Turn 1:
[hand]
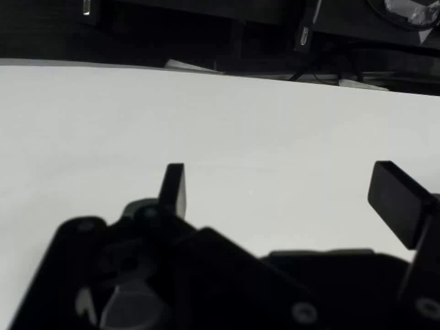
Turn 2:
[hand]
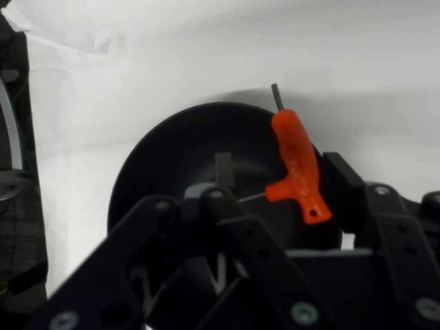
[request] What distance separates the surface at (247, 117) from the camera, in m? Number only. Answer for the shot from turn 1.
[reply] 0.380
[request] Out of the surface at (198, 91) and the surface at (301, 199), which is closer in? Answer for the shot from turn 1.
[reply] surface at (198, 91)
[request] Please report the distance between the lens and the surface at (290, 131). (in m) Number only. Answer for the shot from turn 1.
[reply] 0.391
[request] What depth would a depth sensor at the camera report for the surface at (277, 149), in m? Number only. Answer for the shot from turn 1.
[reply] 0.397
